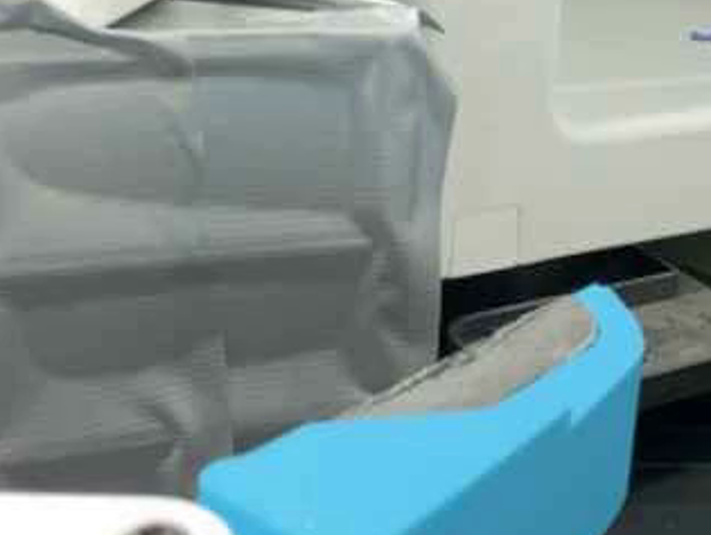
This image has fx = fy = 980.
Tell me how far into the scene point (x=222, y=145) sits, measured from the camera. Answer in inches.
6.8 in

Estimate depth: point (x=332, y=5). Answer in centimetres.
18.3 cm

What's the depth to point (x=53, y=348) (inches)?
7.2 in

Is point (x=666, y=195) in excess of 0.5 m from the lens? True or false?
false

